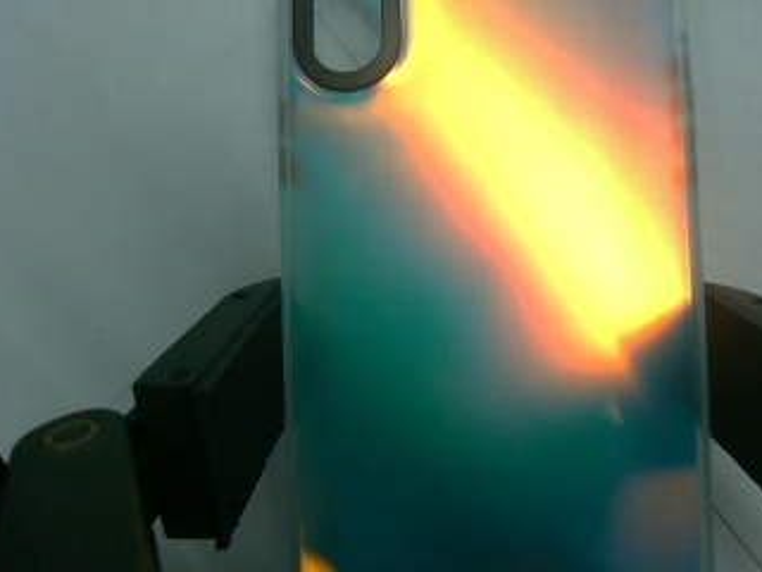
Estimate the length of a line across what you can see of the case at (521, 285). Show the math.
Real size ~ 6.8 cm
Edge pixels: (284, 289), (701, 282)
Size in the image = sqrt((701 - 284)**2 + (289 - 282)**2) = 417 px
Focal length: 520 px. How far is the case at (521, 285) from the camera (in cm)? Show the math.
Depth = focal length * real size / size in the image = 520 * 6.8 / 417 = 8.5 cm
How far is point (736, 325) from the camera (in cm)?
7.8
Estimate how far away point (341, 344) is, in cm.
8.5
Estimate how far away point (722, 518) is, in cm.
10.2
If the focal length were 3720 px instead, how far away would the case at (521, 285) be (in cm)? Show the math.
Depth = focal length * real size / size in the image = 3720 * 6.8 / 417 = 60.7 cm
